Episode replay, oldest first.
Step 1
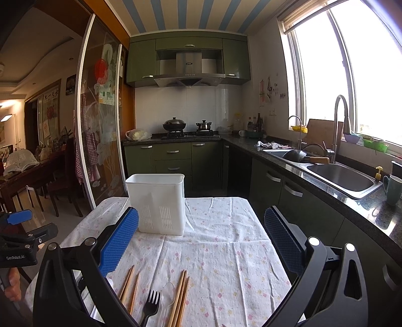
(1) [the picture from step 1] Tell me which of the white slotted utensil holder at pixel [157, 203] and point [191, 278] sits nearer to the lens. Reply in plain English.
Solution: Between the white slotted utensil holder at pixel [157, 203] and point [191, 278], the one that comes first in depth is point [191, 278].
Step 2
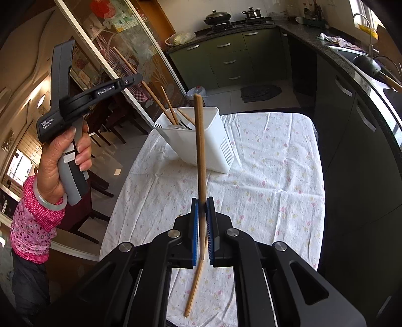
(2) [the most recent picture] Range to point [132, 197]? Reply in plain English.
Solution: The distance from the camera to point [132, 197] is 0.460 m.
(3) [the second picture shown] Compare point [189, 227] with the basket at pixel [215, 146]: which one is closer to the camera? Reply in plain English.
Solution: From the camera's viewpoint, the closer of point [189, 227] and the basket at pixel [215, 146] is point [189, 227].
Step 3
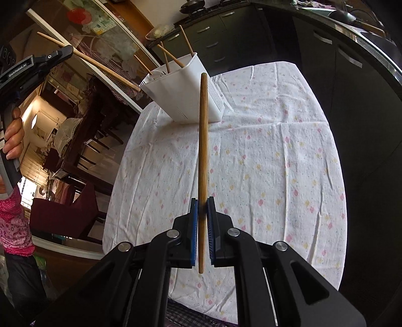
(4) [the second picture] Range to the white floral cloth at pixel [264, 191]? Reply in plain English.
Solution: From the lens, the white floral cloth at pixel [264, 191] is about 0.307 m away.
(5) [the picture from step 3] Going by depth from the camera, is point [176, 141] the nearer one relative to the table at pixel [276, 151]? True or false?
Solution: False
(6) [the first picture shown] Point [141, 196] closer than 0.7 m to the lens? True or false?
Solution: True
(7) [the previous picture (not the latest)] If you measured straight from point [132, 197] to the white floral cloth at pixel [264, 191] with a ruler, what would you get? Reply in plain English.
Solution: Point [132, 197] and the white floral cloth at pixel [264, 191] sit about 0.387 m from each other.
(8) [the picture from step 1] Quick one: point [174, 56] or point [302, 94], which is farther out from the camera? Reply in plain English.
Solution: Depth comparison of point [302, 94] and point [174, 56]: the farther is point [174, 56].
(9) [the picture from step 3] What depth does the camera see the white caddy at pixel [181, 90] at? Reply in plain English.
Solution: From where the picture was taken, the white caddy at pixel [181, 90] is about 0.276 m away.
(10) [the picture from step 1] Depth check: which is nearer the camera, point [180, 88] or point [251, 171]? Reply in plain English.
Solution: For point [180, 88] versus point [251, 171], closer to the camera is point [251, 171].
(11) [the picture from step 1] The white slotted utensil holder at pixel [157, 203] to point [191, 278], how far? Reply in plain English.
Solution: The segment joining the white slotted utensil holder at pixel [157, 203] and point [191, 278] has a length of 0.192 m.
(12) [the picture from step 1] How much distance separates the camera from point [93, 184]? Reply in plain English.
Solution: Point [93, 184] is at a depth of 1.130 m.
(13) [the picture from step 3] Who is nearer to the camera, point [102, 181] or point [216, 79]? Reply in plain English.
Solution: In the comparison between point [102, 181] and point [216, 79], the closer to the camera is point [216, 79].
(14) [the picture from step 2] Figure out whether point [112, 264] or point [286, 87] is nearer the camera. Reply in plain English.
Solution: Of point [286, 87] and point [112, 264], the shallower in depth is point [112, 264].
